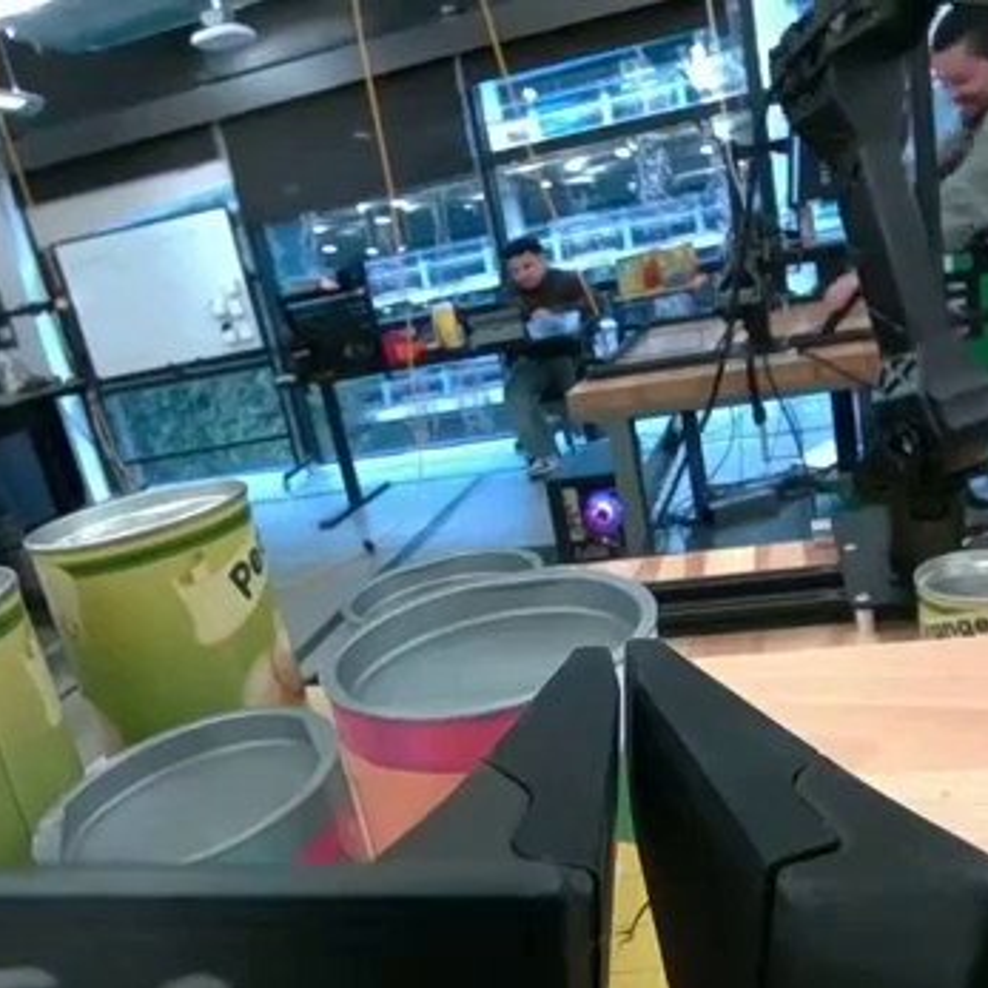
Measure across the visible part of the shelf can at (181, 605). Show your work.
True size ≈ 6.3 cm
Opposite edges: (63, 638), (272, 580)
Size in pixels = √((272 − 63)² + (638 − 580)²) = 217 px
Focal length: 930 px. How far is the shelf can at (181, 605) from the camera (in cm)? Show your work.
Distance = focal length × true size ÷ size in pixels = 930 × 6.3 ÷ 217 = 27.0 cm
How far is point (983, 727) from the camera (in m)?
0.27
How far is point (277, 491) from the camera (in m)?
4.65
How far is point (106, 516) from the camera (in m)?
0.30
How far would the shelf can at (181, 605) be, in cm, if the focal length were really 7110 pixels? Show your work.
Distance = focal length × true size ÷ size in pixels = 7110 × 6.3 ÷ 217 = 206.4 cm
